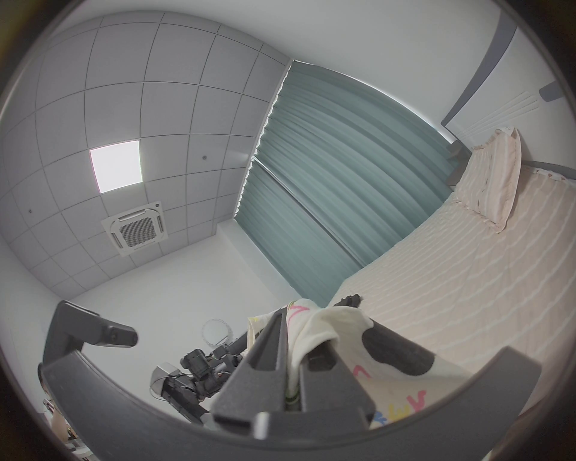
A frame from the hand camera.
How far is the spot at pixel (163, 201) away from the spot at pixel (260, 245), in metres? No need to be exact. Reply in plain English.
I'd say 2.0 m.

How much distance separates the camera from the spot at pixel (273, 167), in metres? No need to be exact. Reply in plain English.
The spot at pixel (273, 167) sits about 2.4 m away.

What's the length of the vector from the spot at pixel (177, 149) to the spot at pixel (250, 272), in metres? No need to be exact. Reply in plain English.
They're about 2.5 m apart.

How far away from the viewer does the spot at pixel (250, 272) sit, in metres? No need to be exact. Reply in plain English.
That's 3.1 m.

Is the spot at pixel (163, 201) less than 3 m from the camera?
Yes.

